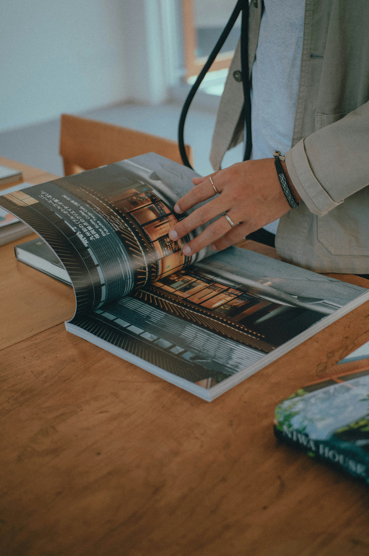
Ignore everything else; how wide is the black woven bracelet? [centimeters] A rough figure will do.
1 cm
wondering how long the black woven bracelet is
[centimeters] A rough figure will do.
8 cm
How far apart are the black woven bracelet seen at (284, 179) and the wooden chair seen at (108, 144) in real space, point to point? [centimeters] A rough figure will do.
59 cm
